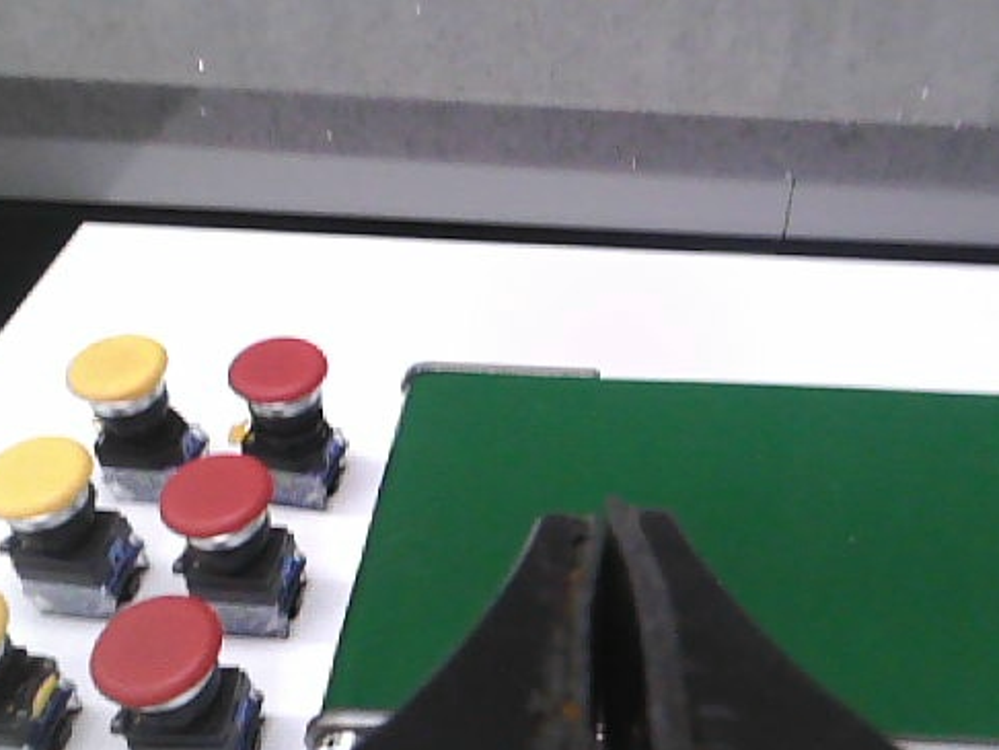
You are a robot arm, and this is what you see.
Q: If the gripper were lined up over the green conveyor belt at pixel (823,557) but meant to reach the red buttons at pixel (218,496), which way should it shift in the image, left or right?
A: Left
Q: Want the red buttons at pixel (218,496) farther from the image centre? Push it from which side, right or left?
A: Right
